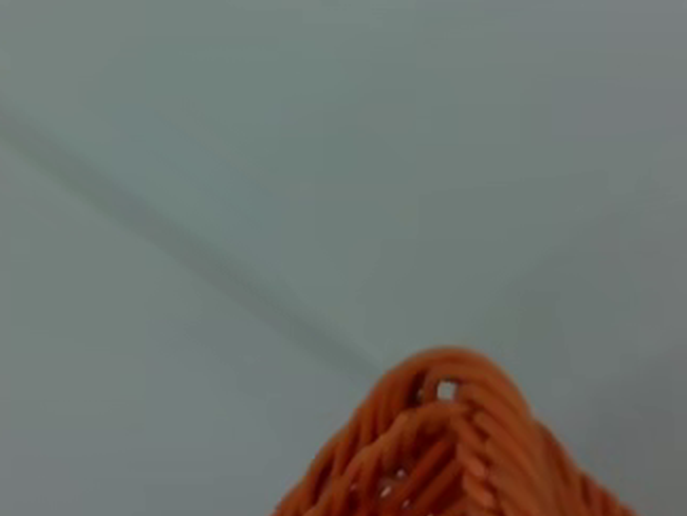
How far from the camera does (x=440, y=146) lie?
1.374 feet

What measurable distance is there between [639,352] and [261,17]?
0.554 ft

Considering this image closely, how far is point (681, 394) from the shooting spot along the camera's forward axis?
0.442 m

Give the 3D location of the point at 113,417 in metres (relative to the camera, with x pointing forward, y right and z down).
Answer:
(0.531, -0.096, 0.066)

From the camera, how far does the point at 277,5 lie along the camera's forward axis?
1.356 feet

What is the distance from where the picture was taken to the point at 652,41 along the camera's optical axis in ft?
1.249

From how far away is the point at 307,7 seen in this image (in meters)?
0.410

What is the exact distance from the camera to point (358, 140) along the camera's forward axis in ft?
1.398

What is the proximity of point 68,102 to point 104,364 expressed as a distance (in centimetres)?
11.6

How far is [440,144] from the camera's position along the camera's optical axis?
41.8 cm

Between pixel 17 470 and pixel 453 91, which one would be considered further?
pixel 17 470

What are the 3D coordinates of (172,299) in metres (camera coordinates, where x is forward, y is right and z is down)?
(0.492, -0.066, 0.016)

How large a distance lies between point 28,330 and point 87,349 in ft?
0.085

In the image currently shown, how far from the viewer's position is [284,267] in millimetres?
462

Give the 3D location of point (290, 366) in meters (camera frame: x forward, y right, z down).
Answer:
(0.490, -0.020, 0.042)

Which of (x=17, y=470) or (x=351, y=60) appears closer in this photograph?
(x=351, y=60)

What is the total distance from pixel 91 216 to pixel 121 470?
12.4 cm

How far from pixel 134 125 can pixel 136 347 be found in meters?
0.100

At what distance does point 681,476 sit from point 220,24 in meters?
0.225

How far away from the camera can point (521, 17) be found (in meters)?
0.389

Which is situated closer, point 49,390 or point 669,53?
point 669,53
